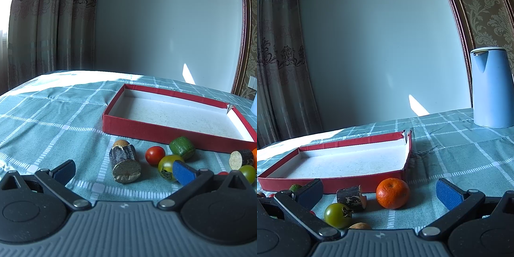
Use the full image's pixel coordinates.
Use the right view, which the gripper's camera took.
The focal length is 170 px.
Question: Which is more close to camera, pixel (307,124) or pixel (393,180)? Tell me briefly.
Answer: Should be pixel (393,180).

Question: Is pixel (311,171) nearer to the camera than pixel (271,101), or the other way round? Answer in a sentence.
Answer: That's pixel (311,171).

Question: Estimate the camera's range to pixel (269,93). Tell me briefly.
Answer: About 1009 millimetres from the camera.

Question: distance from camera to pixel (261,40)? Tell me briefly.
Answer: 896 millimetres from the camera.

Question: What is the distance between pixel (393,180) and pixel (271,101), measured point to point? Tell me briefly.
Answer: roughly 1154 millimetres

